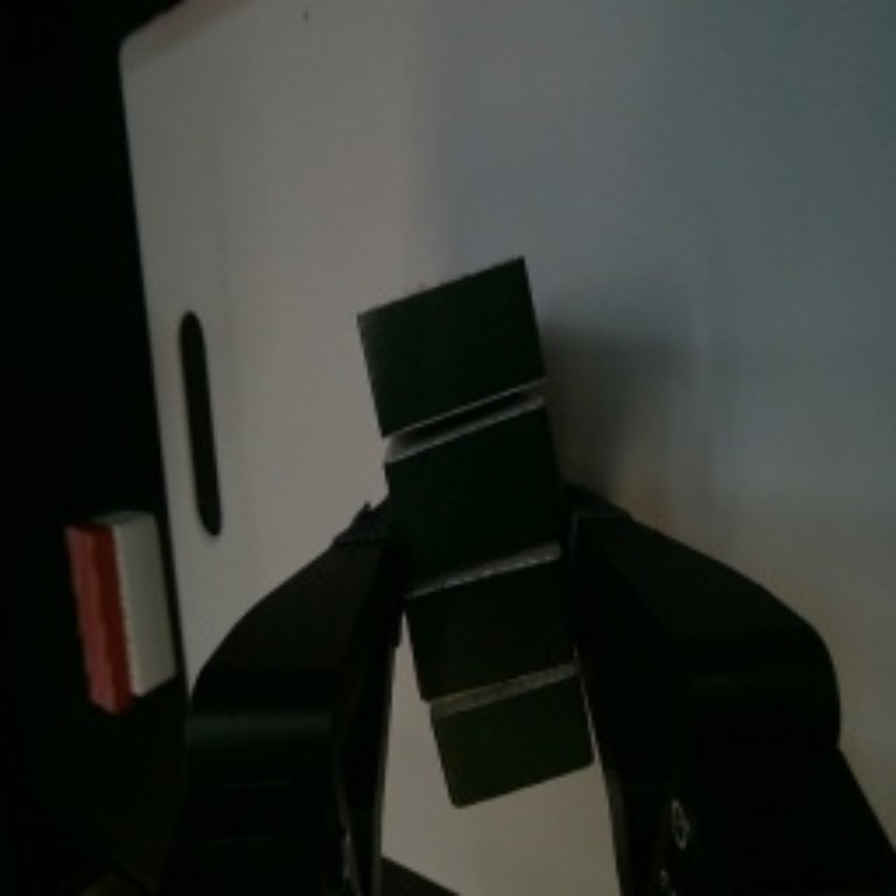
* **the sushi roll at pixel (x=456, y=369) measured length (cm):** 3.5
* **depth at the sushi roll at pixel (x=456, y=369) (cm):** 11.3
